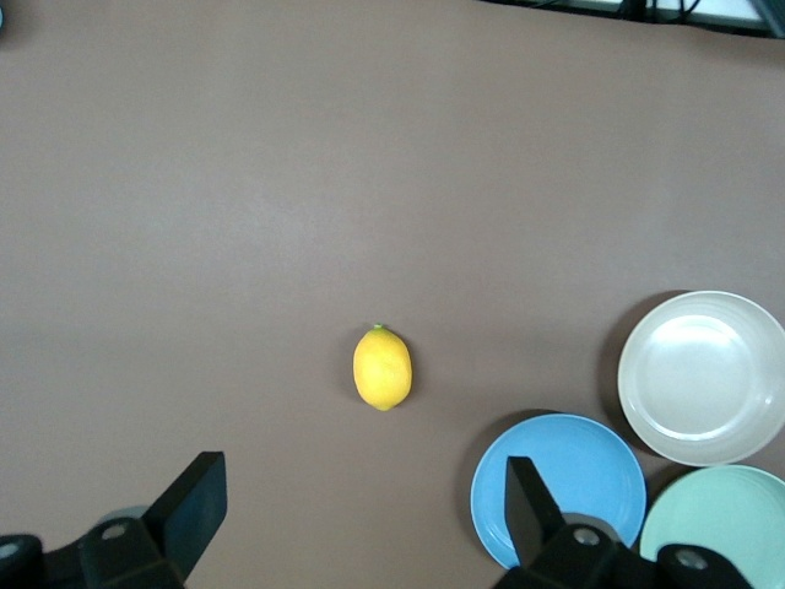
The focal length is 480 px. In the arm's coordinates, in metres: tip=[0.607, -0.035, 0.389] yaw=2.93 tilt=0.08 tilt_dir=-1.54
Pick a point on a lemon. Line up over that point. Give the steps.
Lemon: pixel (383, 362)
Where the gripper would land: (393, 356)
Gap right in the picture ~ -0.011 m
Gap up in the picture ~ -0.005 m
Picture right, in the arm's axes = (cos(yaw), sin(yaw)) = (cos(2.93), sin(2.93)) = (-0.978, 0.210)
Picture up, in the arm's axes = (-sin(yaw), cos(yaw)) = (-0.210, -0.978)
Move = gap right * picture right + gap up * picture up = -0.011 * (-0.978, 0.210) + (-0.005) * (-0.210, -0.978) = (0.012, 0.003) m
New position = tip + move = (0.607, -0.035) + (0.012, 0.003) = (0.619, -0.032) m
Length of the move = sqrt(0.012**2 + 0.003**2) = 0.012 m
Already lined up (within 0.02 m)? 0.012 < 0.02, so yes
